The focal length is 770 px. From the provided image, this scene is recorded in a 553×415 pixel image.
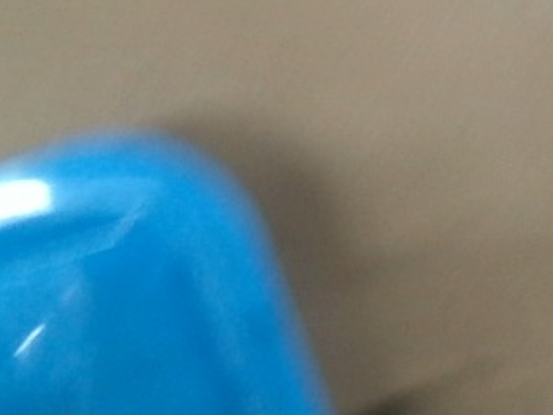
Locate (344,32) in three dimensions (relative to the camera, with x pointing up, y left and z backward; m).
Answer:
(0.046, -0.018, -0.201)

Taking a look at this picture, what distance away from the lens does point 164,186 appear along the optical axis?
180 millimetres

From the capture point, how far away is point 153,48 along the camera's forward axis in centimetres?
20.8

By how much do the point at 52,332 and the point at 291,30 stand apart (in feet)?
0.343

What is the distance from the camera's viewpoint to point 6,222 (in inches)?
7.40

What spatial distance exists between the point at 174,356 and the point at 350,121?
3.15 inches

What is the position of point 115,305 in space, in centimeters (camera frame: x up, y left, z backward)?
(-2.6, 4.2, -21.8)

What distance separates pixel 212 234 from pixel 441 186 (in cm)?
6.4

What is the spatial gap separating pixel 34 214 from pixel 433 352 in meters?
0.108

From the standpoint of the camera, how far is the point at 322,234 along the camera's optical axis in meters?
0.210

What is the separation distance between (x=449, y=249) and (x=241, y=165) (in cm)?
6.1

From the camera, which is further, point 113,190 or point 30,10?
point 30,10

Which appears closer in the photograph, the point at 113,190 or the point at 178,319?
the point at 113,190

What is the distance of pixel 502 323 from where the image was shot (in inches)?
8.14

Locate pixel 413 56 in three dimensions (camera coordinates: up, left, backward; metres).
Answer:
(0.040, -0.036, -0.199)

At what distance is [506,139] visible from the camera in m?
0.199

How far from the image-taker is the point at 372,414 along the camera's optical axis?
0.215m

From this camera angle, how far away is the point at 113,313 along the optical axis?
0.219m

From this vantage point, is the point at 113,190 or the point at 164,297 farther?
the point at 164,297

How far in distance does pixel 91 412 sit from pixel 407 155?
11.2 cm

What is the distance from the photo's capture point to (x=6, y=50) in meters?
0.214
